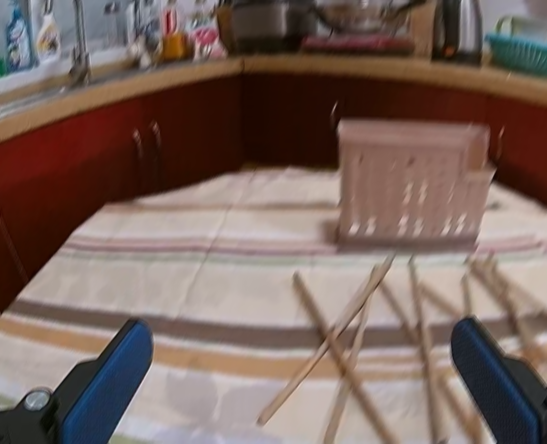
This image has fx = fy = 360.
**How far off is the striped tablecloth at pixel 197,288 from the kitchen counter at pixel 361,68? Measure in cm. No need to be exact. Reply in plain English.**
It comes to 70cm.

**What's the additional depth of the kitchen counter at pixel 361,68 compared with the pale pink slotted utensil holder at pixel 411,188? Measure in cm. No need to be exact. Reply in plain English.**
Roughly 45cm.

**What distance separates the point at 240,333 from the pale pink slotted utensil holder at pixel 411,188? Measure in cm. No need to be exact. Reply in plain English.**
24cm

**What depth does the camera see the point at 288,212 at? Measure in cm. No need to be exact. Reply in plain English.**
Roughly 53cm.

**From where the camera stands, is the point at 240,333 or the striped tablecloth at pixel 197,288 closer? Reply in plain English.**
Should be the point at 240,333.

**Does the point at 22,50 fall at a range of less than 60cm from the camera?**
Nope.

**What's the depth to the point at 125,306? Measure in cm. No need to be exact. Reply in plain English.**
Roughly 37cm.

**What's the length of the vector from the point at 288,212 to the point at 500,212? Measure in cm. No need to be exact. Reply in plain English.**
Straight line: 33cm.

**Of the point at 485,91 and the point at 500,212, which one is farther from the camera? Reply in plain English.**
The point at 485,91 lies farther out.

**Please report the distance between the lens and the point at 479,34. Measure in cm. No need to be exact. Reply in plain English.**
I'd say 77cm.

